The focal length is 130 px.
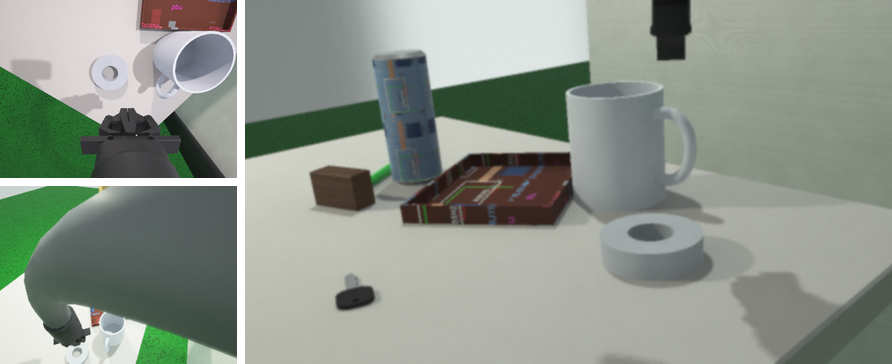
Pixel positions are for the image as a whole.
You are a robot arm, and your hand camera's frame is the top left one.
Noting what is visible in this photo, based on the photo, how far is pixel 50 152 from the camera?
1195mm

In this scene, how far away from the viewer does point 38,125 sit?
3.517ft

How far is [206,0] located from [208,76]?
0.444ft

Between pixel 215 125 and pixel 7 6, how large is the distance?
29.75 inches

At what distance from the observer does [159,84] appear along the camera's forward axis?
0.823 ft

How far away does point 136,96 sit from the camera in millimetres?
297

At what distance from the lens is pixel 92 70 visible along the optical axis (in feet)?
0.82

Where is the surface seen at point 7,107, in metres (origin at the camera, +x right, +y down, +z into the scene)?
(-0.842, 0.136, 0.993)

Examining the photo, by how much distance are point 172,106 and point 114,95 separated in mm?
142

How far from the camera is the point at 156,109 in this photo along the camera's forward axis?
1.028 feet

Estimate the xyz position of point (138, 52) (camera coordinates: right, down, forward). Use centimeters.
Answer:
(4.0, -7.2, 25.8)

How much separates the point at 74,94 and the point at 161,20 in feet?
0.75

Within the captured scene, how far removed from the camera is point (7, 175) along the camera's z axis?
1303 mm

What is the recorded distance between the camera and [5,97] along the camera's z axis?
3.153ft

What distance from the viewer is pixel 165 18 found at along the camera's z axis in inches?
9.13

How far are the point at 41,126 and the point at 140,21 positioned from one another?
1.17m

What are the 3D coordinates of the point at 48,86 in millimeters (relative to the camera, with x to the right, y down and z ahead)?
(-151, -4, 281)

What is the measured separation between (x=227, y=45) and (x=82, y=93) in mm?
262
